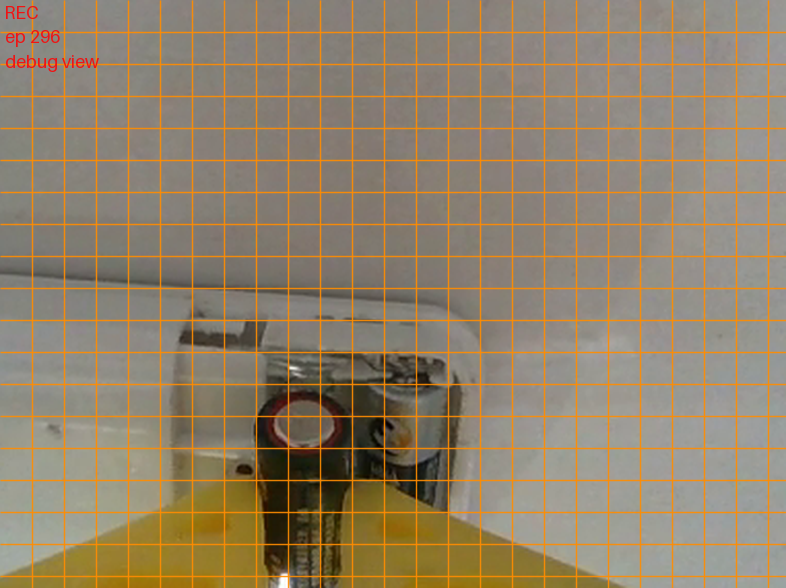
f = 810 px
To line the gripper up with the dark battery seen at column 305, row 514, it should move 0.000 meters left and 0.010 meters up.
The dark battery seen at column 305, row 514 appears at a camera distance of 0.083 meters.
